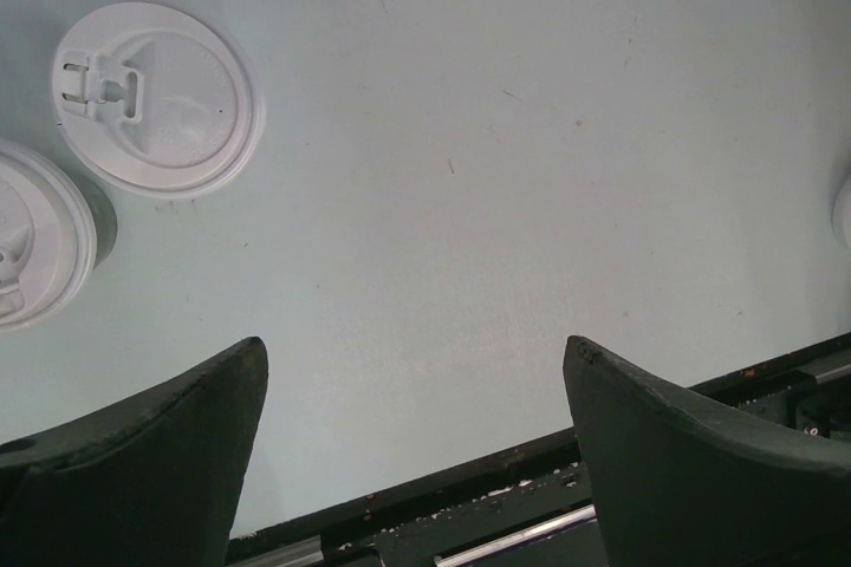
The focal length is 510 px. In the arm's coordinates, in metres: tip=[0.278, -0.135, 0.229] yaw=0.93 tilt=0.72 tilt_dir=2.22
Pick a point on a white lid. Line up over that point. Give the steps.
White lid: pixel (154, 83)
Where the gripper would land: (346, 253)
Gap right in the image ≈ -0.092 m
Gap up in the image ≈ 0.093 m
Image right, in the arm's axes = (cos(yaw), sin(yaw)) = (cos(0.93), sin(0.93)) = (0.598, 0.802)
Image up, in the arm's axes = (-sin(yaw), cos(yaw)) = (-0.802, 0.598)
Move = gap right × image right + gap up × image up = -0.092 × (0.598, 0.802) + 0.093 × (-0.802, 0.598) = (-0.130, -0.018) m
New position = tip + move = (0.278, -0.135) + (-0.130, -0.018) = (0.148, -0.153) m
Length of the move = √((-0.130)² + (-0.018)²) = 0.131 m
Lined up already (within 0.02 m)? 0.131 ≥ 0.02, so no
